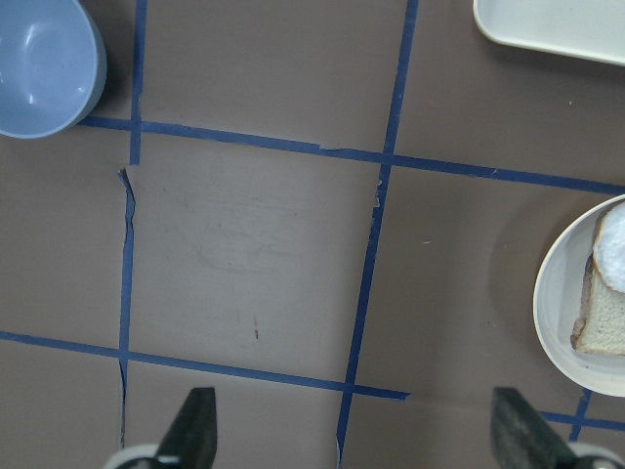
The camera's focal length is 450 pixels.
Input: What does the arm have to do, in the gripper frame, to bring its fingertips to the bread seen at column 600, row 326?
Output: Right: 255 millimeters, down: 58 millimeters and forward: 264 millimeters
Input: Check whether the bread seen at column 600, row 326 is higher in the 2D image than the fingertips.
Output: Yep
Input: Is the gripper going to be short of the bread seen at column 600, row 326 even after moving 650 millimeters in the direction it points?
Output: Nope
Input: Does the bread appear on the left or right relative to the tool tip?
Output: Right
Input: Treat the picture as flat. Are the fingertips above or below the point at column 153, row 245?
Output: Below
